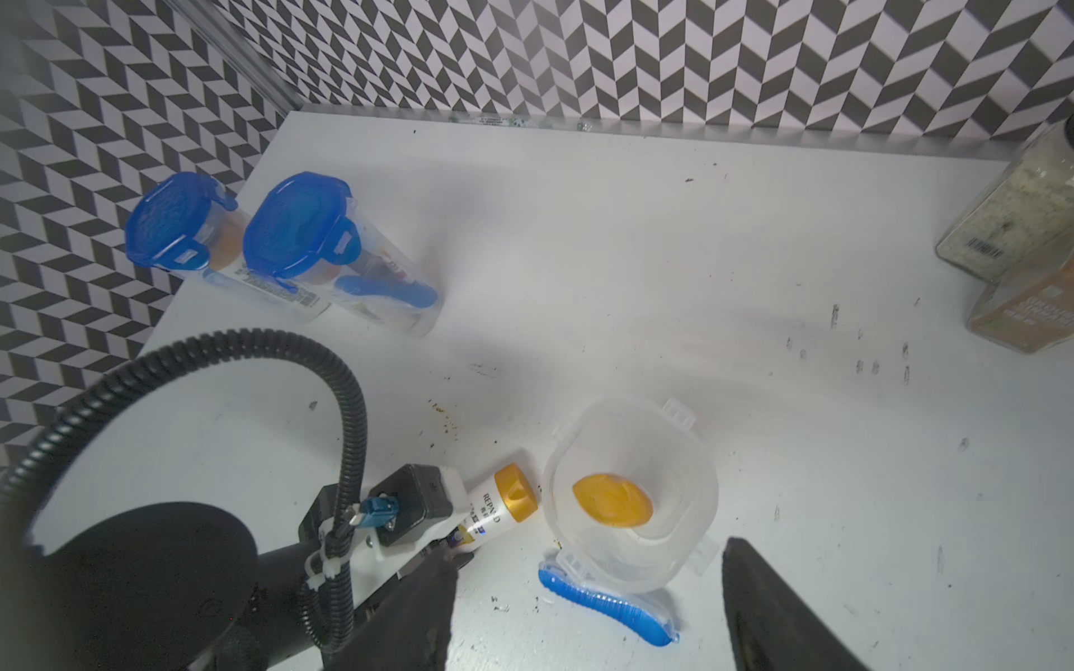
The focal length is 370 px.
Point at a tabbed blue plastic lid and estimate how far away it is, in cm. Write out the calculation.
Position in the image: (165, 222)
Edge pixels: (155, 265), (202, 175)
Span in pixels = √((202 - 155)² + (265 - 175)²) = 102 px
Real span ≈ 8.0 cm
Depth = focal length · real span / span in pixels = 370 · 8.0 / 102 = 29.0 cm
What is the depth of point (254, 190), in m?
0.568
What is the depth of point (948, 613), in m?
0.235
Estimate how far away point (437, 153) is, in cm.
49.4
